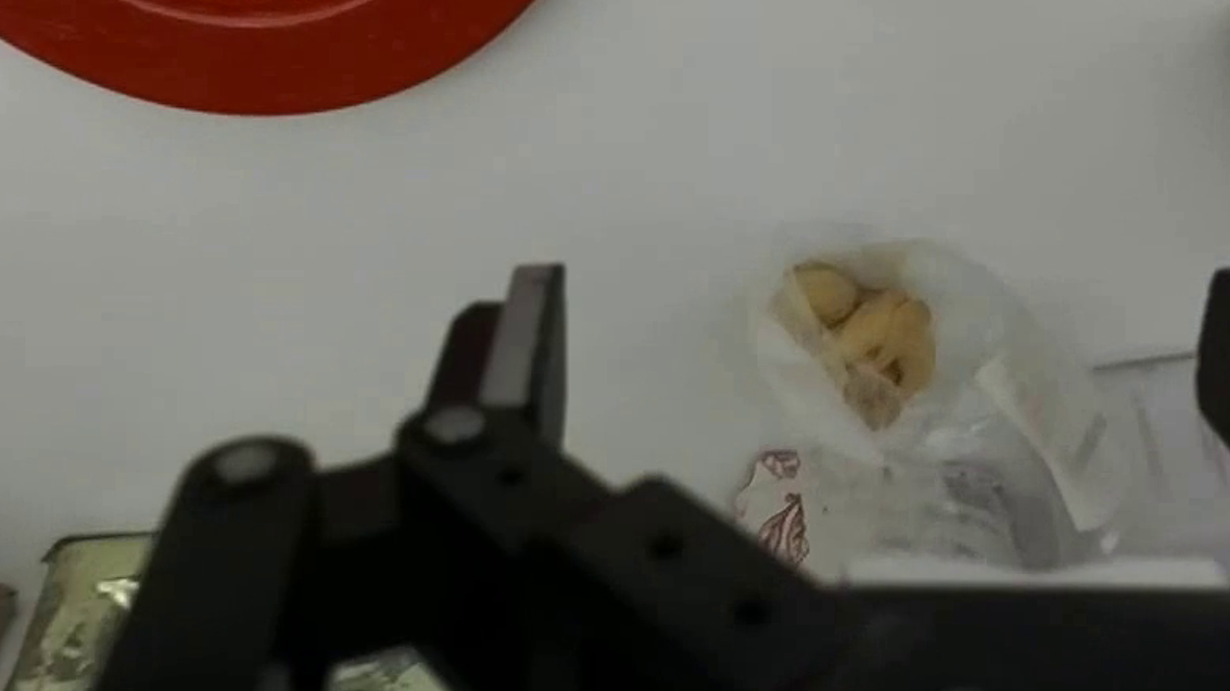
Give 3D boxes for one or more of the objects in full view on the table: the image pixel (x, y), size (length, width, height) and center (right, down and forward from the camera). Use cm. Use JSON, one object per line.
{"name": "clear plastic bag", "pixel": [1006, 404], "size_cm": [16.4, 7.8, 7.8], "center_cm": [13.7, 1.6, 48.4]}

